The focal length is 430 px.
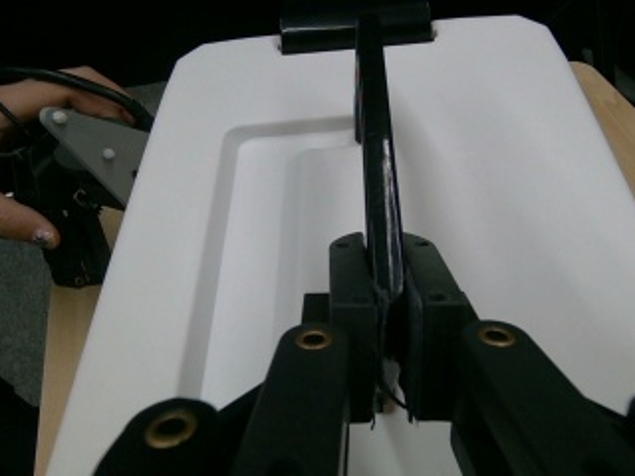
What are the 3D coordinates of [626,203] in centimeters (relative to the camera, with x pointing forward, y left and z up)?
(13.6, -10.2, 1.2)

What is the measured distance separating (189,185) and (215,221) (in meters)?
0.020

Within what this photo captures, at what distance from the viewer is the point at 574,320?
0.356ft

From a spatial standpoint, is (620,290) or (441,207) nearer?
(620,290)

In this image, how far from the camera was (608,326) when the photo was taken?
4.13 inches

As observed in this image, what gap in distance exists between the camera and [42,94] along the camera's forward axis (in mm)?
251

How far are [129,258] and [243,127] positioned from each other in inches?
2.82

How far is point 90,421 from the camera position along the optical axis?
10.6cm

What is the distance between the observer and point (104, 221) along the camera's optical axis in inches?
16.18

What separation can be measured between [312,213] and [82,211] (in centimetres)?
18.3

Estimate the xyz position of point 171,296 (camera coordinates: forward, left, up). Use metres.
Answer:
(0.133, 0.044, -0.018)

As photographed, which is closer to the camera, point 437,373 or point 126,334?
point 437,373

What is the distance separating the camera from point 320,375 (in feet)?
0.201

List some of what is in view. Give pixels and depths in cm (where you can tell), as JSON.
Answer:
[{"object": "black latch", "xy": [350, 24]}, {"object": "lid", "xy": [518, 179], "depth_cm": 15.6}]

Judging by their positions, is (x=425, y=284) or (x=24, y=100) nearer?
(x=425, y=284)

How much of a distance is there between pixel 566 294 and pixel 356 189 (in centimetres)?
8.1

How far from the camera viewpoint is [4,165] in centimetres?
25.7

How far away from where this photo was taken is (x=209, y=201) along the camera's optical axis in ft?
0.540
